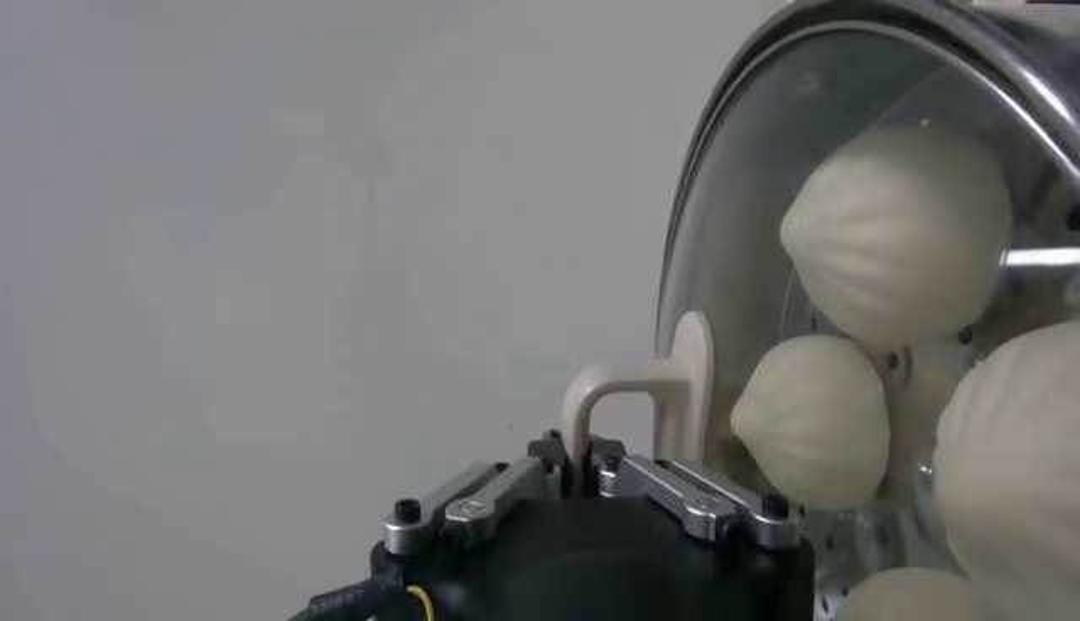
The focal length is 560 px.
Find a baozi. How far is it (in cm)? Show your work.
Position in the image: (807, 414)
Edge pixels: (762, 467), (880, 381)
Apparent size = √((880 - 762)² + (467 - 381)²) = 146 px
Physical size ≈ 6.3 cm
Distance from the camera = focal length × physical size / apparent size = 560 × 6.3 / 146 = 24.2 cm
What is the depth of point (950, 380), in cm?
19.2
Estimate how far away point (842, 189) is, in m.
0.17
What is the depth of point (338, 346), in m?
0.52
